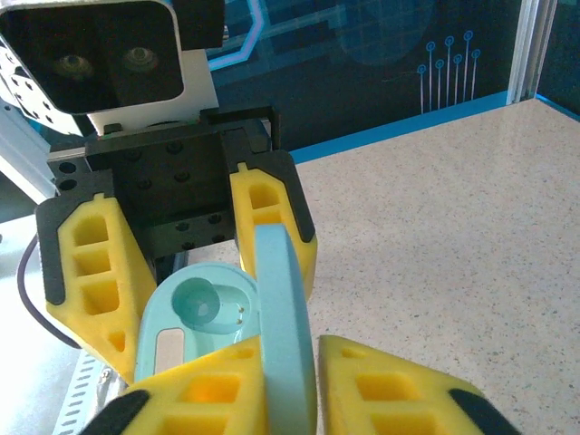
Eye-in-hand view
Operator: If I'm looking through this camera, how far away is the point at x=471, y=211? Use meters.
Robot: 0.514 meters
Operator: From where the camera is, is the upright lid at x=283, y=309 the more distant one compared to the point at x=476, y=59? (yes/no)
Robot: no
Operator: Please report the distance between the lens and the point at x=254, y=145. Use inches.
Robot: 5.5 inches
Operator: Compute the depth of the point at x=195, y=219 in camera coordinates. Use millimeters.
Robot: 164 millimeters
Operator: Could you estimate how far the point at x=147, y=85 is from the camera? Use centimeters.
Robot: 11.2 centimeters
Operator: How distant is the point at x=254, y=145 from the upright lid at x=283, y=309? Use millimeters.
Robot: 81 millimeters
